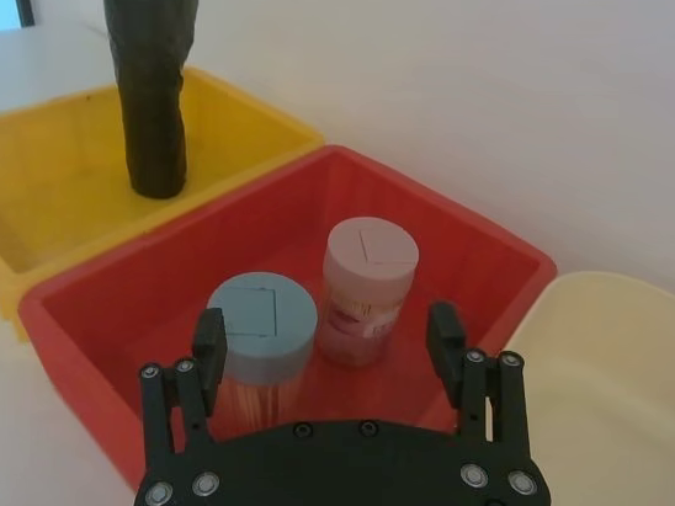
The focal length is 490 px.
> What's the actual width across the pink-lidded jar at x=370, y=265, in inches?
1.6 inches
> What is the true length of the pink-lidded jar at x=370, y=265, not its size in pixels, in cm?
8.3 centimeters
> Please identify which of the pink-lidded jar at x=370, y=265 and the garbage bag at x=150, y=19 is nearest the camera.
the pink-lidded jar
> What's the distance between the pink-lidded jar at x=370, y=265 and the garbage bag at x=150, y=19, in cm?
19.0 centimeters
